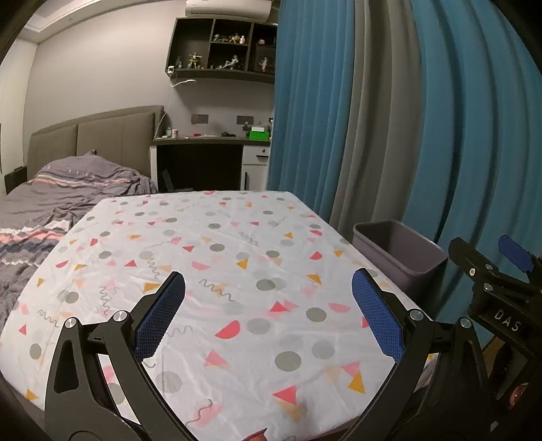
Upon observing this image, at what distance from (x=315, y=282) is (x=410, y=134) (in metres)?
0.52

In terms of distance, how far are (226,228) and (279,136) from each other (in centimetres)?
103.5

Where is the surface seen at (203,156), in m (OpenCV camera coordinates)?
(-0.542, -0.495, 1.610)

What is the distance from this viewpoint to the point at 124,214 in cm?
51.4

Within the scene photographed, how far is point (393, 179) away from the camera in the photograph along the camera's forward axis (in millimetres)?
560

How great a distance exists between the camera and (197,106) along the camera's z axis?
1.71 m

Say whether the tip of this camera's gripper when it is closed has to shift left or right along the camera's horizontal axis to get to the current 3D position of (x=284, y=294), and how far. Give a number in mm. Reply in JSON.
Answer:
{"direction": "right", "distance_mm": 27}

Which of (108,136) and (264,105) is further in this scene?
(264,105)

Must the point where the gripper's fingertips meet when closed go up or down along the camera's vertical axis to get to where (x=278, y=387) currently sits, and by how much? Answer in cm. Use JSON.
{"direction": "down", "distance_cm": 16.0}

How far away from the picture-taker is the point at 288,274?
1.222 ft

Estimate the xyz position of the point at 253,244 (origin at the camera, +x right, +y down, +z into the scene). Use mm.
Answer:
(-34, 64, 461)

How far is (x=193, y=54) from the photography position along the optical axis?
4.527 feet

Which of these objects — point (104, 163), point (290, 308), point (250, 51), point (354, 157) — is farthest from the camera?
point (250, 51)

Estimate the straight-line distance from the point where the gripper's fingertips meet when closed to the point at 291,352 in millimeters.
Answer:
169

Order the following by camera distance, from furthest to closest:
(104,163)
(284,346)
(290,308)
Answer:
(104,163) → (290,308) → (284,346)

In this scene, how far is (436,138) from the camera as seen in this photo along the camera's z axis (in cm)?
39.6

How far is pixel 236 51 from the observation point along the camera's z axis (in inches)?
56.16

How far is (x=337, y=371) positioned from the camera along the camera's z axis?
19.1cm

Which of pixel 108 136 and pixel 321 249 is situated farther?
pixel 108 136

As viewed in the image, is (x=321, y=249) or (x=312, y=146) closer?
(x=321, y=249)

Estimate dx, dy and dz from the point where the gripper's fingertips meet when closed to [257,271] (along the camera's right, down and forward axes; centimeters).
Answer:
(-1.9, 6.9, 24.2)

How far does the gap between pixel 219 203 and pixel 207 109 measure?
153.3 cm

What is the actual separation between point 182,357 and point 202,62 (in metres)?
2.05

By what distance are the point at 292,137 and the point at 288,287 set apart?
3.356 ft

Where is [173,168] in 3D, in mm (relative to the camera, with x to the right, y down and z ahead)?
(-831, -411, 1641)

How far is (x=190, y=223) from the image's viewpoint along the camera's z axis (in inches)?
20.35

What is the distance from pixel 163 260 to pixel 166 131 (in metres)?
1.73
